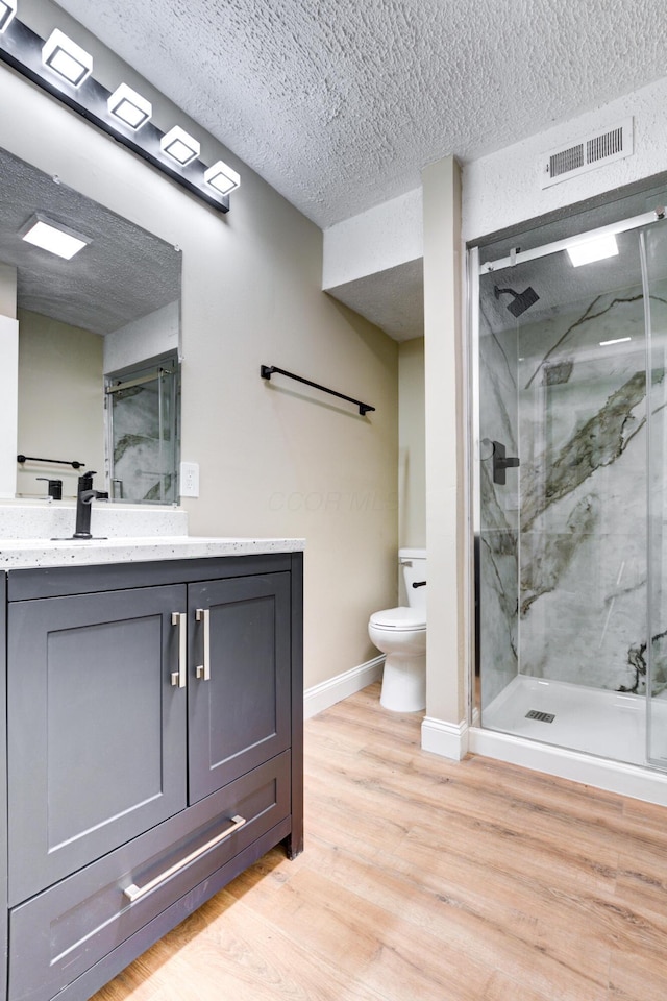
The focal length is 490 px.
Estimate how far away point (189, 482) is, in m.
1.810
